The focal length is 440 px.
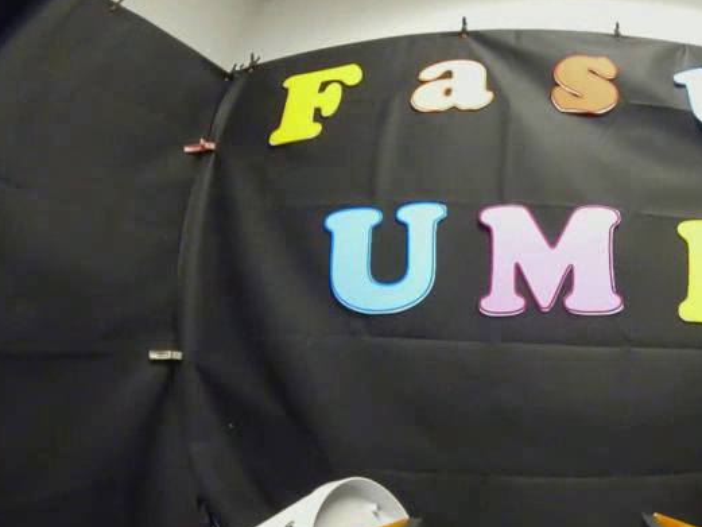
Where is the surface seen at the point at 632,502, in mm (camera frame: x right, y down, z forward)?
(613, 636, 722)

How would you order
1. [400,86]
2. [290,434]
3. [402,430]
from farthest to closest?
[400,86] → [290,434] → [402,430]

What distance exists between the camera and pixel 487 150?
1.161 meters

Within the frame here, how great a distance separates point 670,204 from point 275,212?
3.586 feet

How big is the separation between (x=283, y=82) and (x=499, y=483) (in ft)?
5.410

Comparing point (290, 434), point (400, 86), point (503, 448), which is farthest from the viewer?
point (400, 86)

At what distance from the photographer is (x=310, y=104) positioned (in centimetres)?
145.5

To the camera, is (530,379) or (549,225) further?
(549,225)

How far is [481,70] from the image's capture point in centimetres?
127.7

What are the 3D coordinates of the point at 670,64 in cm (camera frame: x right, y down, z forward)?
(91.7, -84.4, 105.9)

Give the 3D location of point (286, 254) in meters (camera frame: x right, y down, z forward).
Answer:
(-0.184, -0.035, 1.239)

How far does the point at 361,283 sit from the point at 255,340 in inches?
13.44

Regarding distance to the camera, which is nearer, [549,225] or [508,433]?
[508,433]

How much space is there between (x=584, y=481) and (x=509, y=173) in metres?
0.925

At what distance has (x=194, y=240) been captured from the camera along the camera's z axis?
54.14 inches

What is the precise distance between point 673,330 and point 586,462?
0.424m

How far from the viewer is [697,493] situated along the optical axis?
0.664m

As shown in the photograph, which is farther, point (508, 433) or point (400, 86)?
point (400, 86)

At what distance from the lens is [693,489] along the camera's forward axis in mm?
671

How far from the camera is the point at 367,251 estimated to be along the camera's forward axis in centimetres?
115.9

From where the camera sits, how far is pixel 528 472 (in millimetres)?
838

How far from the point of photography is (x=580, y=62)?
3.855 ft

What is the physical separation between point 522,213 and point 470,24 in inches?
36.69
